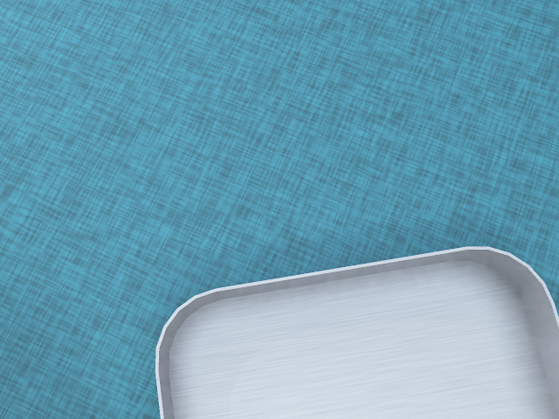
Is the surface at (316, 339) less than 1 m from the camera?
Yes
I'd like to know the distance between the surface at (548, 221) and the surface at (298, 389).
0.217 m
What's the distance from my viewpoint to the surface at (548, 221)?
0.450 m
At what distance from the camera does the surface at (466, 74) appear?
0.482 m
Give the depth of the surface at (557, 337) relative to the camera.
0.392 m
Estimate the distance that separates the surface at (455, 411) and the surface at (444, 344).
0.044 m
